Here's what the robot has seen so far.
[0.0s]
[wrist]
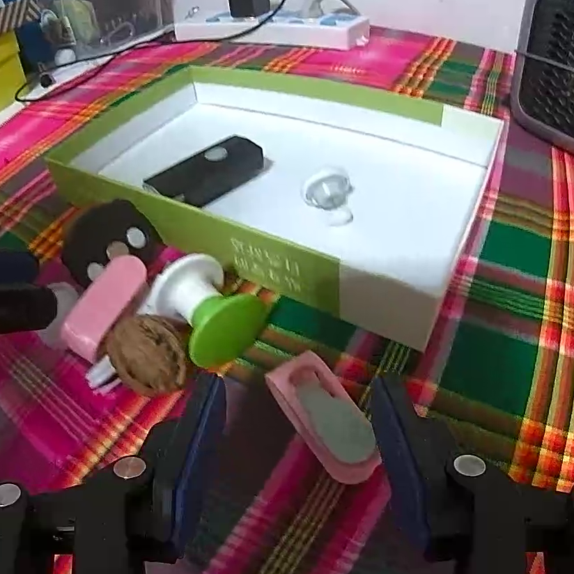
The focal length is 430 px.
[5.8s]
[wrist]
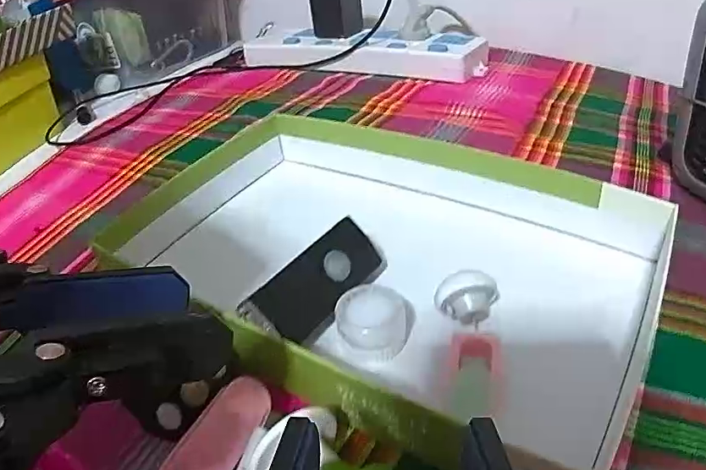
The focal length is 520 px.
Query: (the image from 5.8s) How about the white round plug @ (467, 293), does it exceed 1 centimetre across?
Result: yes
